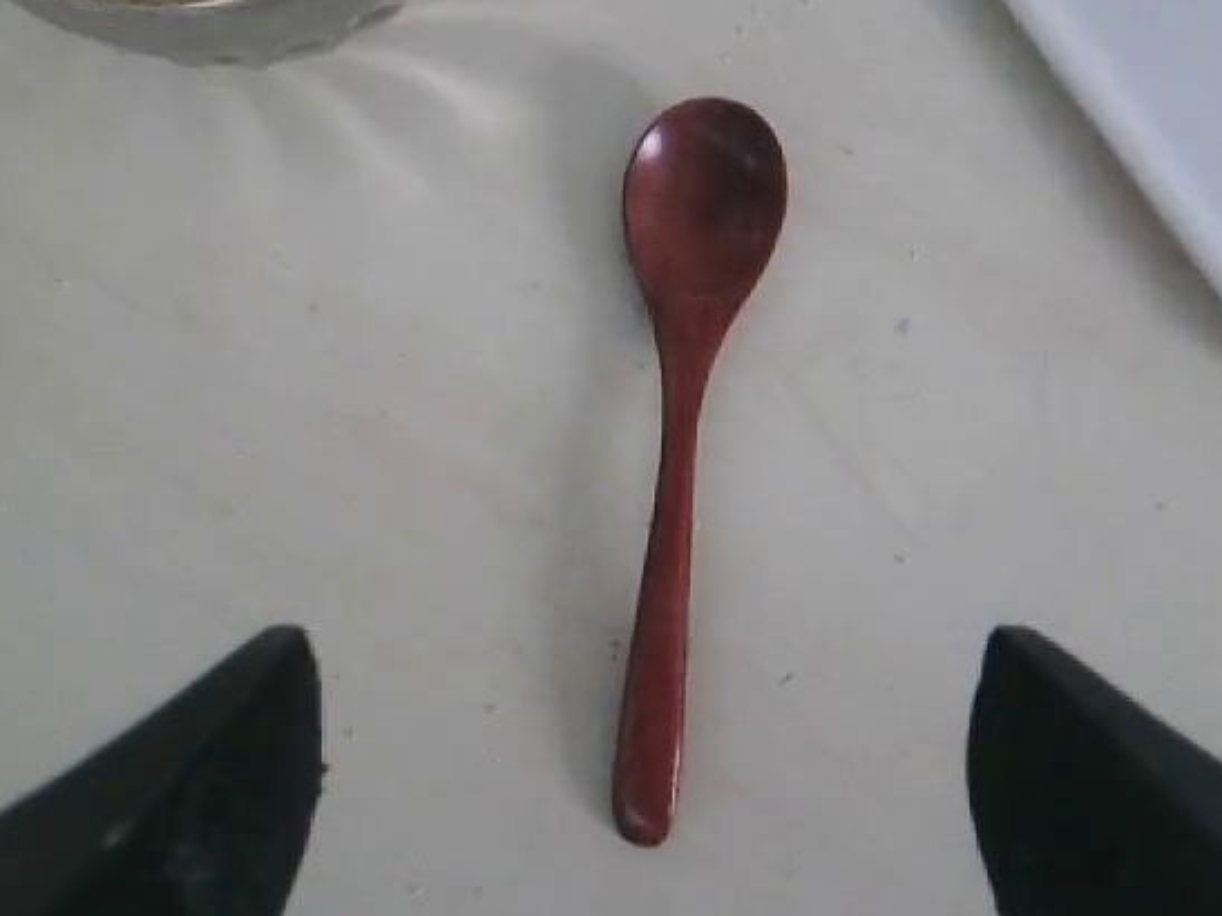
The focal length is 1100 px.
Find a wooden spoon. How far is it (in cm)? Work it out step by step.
Pixel: (702, 199)
Edge pixels: (616, 818), (719, 99)
Size in pixels = sqrt((719 - 616)^2 + (818 - 99)^2) = 726 px
Physical size: about 17.5 cm
Depth = focal length * physical size / size in pixels = 1100 * 17.5 / 726 = 26.5 cm
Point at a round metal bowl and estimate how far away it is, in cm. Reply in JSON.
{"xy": [300, 16], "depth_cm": 24.2}
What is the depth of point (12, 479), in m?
0.270
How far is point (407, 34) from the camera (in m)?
0.295
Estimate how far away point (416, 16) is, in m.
0.296
